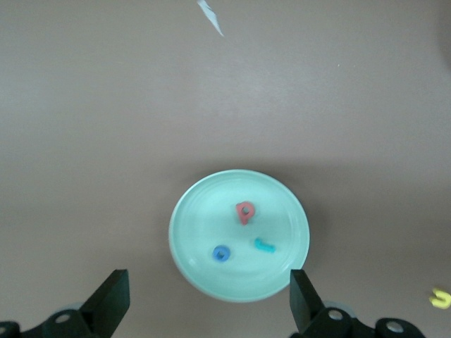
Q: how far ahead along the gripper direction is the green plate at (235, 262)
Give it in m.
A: 0.243 m from the fingertips.
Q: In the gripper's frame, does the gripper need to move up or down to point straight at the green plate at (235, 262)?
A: You'd move down.
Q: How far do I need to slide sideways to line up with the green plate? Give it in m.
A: Approximately 0.022 m to the right.
